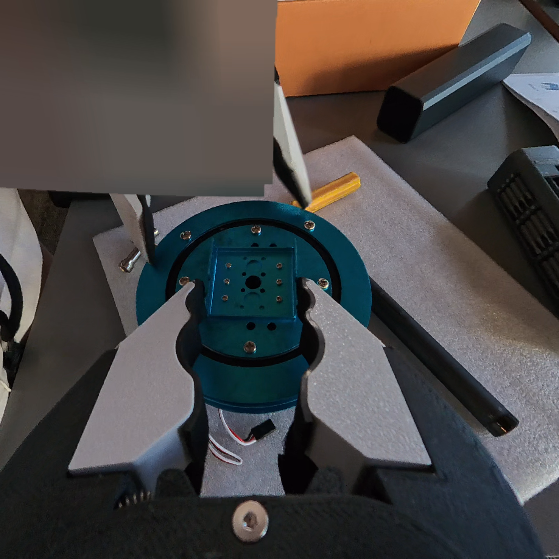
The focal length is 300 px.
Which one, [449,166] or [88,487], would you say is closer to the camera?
[88,487]

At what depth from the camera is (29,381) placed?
0.650ft

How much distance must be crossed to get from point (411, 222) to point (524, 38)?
26.0 centimetres

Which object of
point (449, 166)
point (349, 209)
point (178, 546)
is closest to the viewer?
point (178, 546)

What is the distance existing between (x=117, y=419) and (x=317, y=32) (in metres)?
0.390

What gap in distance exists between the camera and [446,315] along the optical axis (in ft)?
0.771

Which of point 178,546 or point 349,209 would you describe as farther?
point 349,209

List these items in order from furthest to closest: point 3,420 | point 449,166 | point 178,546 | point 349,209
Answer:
point 449,166 > point 349,209 > point 3,420 > point 178,546

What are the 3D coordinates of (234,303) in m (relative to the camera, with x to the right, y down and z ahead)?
(-0.023, 0.013, 0.150)

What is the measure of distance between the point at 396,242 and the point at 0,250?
0.305 meters

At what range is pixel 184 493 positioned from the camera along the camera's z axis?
5.2 centimetres

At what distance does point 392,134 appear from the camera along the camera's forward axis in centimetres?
34.8

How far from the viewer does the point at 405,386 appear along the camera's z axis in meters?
0.080

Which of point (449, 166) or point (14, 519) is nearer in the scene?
point (14, 519)

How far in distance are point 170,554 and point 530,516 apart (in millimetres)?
225

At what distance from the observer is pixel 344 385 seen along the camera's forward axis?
3.12 inches

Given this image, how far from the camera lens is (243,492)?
167 mm

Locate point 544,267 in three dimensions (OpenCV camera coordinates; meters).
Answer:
(0.200, -0.006, 0.253)

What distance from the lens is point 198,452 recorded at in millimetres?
72

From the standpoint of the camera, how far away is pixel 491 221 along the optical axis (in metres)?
0.290

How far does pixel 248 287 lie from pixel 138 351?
8.1 cm

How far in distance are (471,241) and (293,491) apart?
0.789 ft

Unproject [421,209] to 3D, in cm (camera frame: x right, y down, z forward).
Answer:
(12.5, -5.9, 29.2)
